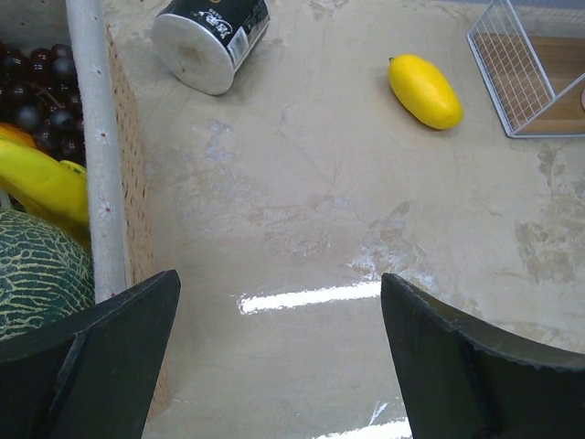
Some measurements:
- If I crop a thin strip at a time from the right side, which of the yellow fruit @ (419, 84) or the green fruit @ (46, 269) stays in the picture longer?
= the green fruit
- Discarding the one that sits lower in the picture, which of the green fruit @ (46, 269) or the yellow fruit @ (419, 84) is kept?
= the yellow fruit
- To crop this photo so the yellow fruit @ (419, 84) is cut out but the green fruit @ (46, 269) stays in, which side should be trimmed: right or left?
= right
